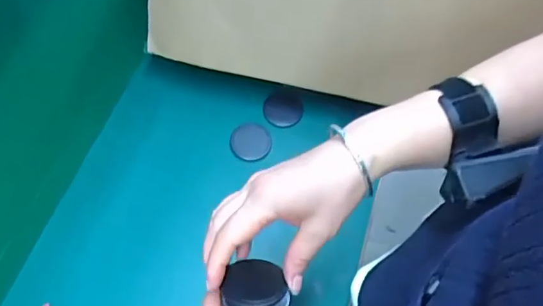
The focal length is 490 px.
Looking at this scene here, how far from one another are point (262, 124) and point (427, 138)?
0.29 meters

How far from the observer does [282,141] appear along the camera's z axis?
60.9cm

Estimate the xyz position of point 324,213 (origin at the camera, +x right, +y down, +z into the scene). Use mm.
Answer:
(36, 42, 333)

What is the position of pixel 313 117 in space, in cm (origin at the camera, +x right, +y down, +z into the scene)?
(5.2, -4.3, 60.1)

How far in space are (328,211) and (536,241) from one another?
0.493ft

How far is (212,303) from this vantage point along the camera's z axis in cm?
35.5

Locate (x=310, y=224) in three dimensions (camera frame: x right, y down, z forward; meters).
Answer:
(0.027, 0.049, 0.337)

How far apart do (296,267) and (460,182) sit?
129mm

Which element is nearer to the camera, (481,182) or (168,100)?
(481,182)

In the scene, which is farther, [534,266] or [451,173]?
[451,173]

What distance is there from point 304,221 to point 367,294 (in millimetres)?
124

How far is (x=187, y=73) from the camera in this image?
2.001 ft

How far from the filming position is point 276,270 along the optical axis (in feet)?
1.23

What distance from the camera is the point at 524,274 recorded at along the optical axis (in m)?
0.20

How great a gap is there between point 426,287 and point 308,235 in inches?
3.32

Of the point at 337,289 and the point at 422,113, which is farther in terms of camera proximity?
the point at 337,289

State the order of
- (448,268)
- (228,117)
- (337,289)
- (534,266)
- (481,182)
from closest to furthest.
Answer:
1. (534,266)
2. (448,268)
3. (481,182)
4. (337,289)
5. (228,117)

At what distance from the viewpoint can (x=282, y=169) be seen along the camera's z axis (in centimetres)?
34.6

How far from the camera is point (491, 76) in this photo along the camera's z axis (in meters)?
0.36

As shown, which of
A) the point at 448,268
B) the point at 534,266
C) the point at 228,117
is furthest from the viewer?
the point at 228,117

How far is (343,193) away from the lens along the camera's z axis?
1.087ft

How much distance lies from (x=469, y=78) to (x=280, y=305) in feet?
0.72

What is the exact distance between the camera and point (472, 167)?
342 mm
